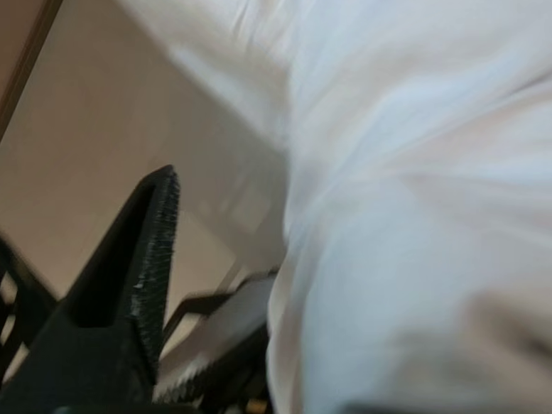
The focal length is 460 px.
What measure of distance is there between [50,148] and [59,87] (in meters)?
0.177

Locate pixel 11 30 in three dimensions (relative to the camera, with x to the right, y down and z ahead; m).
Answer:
(-0.738, -0.490, 1.257)

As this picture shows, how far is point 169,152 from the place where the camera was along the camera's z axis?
3.478 feet

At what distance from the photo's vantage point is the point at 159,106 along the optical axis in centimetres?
108.1

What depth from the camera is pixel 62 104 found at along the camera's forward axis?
4.241 ft

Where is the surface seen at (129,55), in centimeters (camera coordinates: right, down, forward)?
(-36.7, -38.0, 114.2)

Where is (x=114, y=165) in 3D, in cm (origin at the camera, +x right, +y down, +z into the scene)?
(-41.1, -10.7, 116.3)

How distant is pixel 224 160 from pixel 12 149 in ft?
2.827

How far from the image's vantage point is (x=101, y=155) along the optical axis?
119.2 centimetres

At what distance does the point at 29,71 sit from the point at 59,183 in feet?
1.194

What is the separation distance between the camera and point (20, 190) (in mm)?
1402

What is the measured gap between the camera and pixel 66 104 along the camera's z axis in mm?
1280

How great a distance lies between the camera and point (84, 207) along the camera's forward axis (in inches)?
48.21

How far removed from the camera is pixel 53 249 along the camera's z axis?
51.16 inches

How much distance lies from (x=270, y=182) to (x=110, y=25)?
0.654 meters

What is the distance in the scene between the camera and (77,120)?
125.3 centimetres
